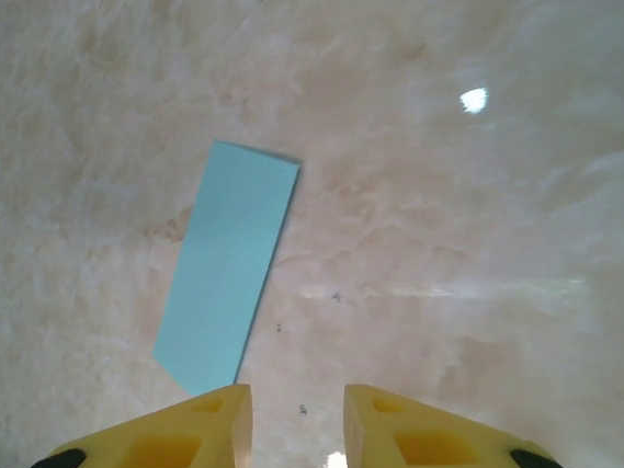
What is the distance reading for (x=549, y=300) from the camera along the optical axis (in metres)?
0.205

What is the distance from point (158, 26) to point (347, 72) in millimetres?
214

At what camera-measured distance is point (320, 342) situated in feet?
0.883

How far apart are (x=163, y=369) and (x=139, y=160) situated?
186mm

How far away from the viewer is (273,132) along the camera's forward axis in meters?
0.304

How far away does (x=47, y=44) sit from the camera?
0.506m

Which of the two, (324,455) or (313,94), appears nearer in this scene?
(324,455)

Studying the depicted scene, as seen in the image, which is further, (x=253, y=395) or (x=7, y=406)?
(x=7, y=406)

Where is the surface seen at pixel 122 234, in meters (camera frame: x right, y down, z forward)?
(-0.176, 0.000, 0.393)

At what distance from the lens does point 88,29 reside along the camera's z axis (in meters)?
0.456

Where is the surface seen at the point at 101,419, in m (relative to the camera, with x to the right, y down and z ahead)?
(-0.197, 0.174, 0.391)

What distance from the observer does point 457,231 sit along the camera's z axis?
230 mm

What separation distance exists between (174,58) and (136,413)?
0.310 m

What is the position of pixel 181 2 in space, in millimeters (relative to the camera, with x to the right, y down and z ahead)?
(-114, -201, 372)

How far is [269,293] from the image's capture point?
0.966ft

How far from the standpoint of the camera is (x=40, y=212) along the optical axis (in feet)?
1.594

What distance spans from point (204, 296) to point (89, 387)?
0.184 metres

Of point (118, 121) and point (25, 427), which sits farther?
point (25, 427)

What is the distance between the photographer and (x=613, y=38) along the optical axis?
0.200m

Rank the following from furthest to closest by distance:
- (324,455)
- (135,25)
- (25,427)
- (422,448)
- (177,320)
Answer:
(25,427), (135,25), (177,320), (324,455), (422,448)

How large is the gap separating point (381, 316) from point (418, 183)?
78mm

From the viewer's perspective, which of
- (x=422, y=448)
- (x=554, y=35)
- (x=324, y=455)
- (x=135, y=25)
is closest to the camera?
(x=422, y=448)

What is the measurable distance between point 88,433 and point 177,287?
191 mm
